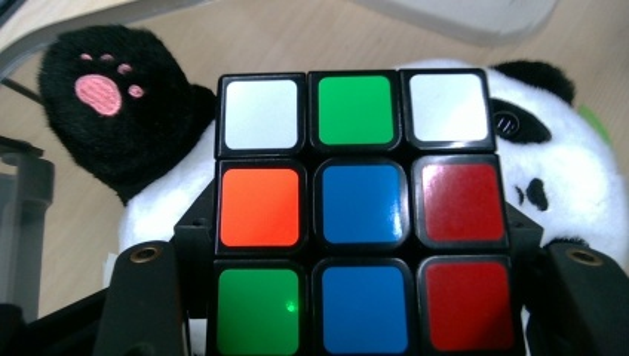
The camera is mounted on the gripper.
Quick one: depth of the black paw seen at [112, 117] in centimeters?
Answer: 10.8 centimetres
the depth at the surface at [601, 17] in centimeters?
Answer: 22.5 centimetres
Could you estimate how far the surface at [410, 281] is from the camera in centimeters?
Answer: 6.5 centimetres
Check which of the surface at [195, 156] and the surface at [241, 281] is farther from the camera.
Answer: The surface at [195, 156]
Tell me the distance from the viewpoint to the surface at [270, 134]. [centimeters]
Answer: 7.4 centimetres
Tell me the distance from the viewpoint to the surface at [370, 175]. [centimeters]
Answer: 7.0 centimetres
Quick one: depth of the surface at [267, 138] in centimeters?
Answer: 7.4 centimetres
